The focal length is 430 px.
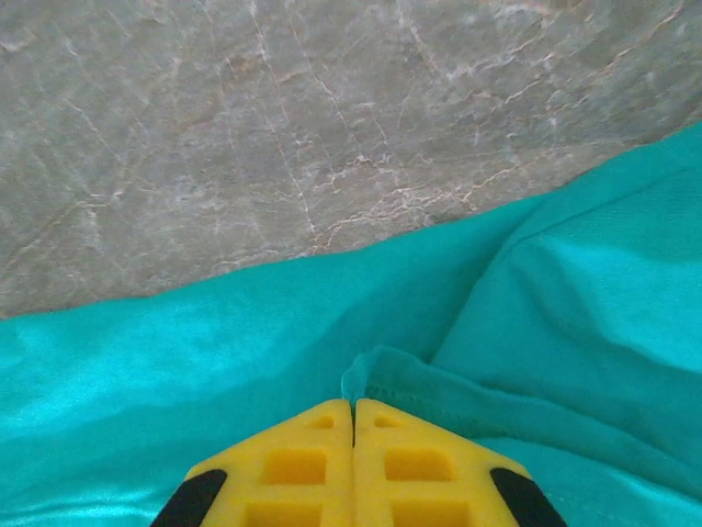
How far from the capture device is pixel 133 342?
0.135 m

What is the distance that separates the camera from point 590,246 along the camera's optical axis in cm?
10.5

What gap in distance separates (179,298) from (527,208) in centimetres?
10.7

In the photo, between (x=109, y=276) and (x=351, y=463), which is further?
(x=109, y=276)

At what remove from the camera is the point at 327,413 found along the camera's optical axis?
0.271ft

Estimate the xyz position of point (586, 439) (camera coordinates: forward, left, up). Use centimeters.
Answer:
(11.1, -6.0, -4.7)

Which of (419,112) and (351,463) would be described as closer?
(351,463)

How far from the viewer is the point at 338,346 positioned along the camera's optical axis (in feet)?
0.417

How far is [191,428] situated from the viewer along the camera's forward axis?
5.34 inches

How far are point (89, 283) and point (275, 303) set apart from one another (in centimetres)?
7.6

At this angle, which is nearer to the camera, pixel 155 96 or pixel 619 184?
pixel 619 184

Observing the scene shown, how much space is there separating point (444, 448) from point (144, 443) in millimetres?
112

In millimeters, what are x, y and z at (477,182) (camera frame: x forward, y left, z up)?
(128, -36, 23)

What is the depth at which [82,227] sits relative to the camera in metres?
0.153

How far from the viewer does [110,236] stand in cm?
15.1

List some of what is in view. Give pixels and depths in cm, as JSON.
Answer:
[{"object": "teal cloth", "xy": [439, 384], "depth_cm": 11.8}]

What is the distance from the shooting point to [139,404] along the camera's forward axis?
13.9 cm

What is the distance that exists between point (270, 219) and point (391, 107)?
2.04 inches
